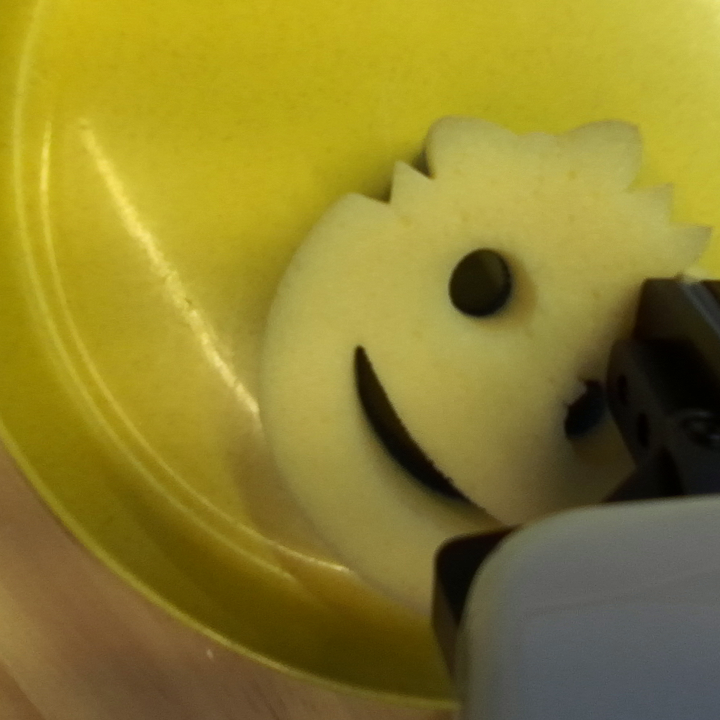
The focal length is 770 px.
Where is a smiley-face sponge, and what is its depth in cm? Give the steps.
Location: (377, 301)
Edges: (284, 479), (672, 198)
Span in the image = √((672 - 284)² + (479 - 198)²) = 479 px
True span ≈ 9.6 cm
Depth = focal length × true span / span in the image = 770 × 9.6 / 479 = 15.4 cm
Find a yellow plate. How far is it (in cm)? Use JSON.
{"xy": [116, 67], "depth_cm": 18.7}
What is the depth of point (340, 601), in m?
0.199
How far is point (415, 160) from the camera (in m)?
0.183
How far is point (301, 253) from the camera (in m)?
0.161
